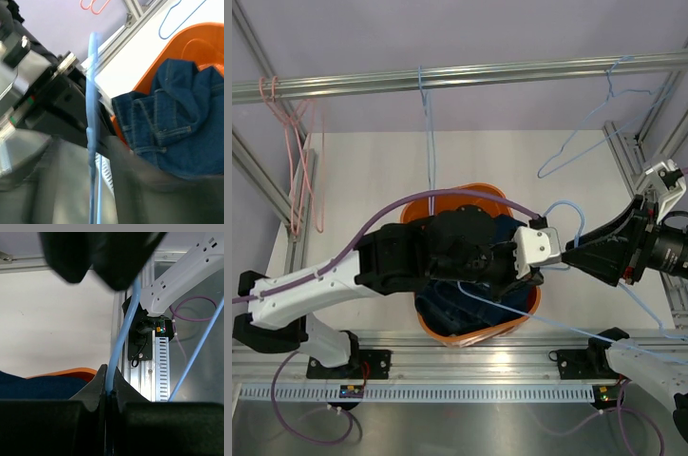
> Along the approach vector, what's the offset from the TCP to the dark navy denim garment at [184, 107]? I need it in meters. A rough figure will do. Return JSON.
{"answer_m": 0.17}
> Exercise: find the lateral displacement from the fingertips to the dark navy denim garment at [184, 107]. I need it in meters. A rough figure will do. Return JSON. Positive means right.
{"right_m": 0.18}
